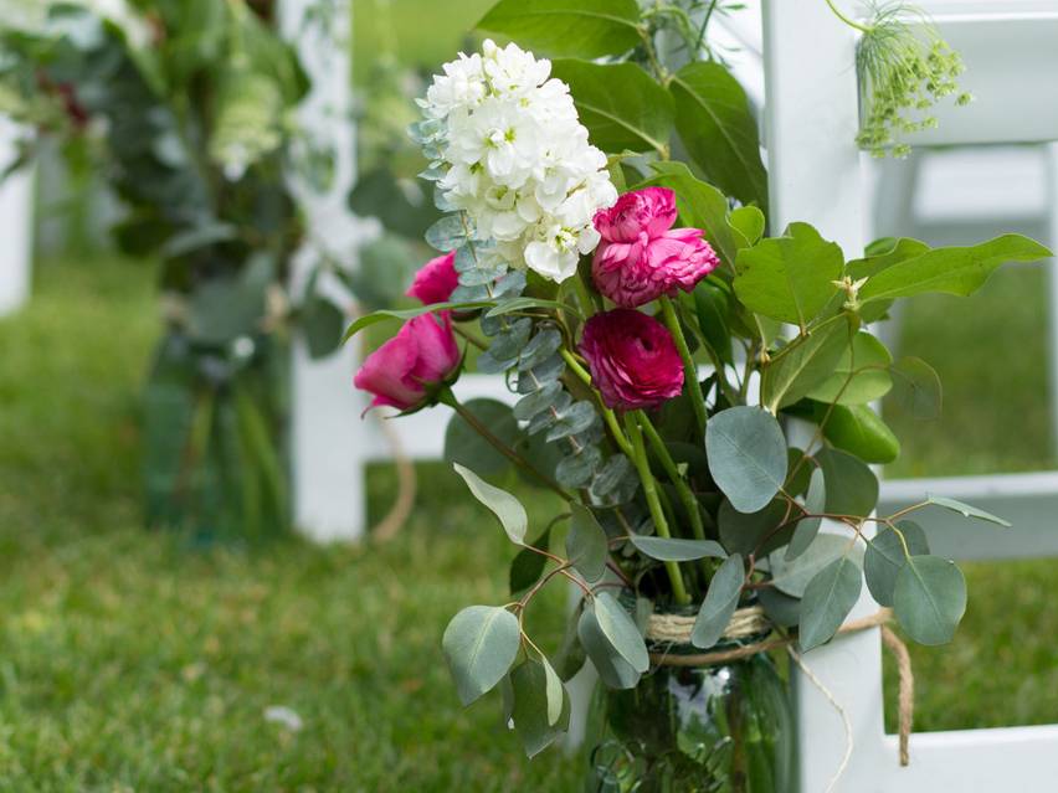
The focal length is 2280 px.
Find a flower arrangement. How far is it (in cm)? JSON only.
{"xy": [660, 384], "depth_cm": 106.6}
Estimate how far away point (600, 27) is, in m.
1.175
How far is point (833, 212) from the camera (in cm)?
114.8
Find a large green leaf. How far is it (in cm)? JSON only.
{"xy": [950, 268], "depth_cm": 106.9}
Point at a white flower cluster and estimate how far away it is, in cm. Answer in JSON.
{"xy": [518, 159], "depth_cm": 102.4}
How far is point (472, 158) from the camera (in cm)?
103.2
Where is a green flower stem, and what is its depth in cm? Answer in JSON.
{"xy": [655, 509], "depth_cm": 112.6}
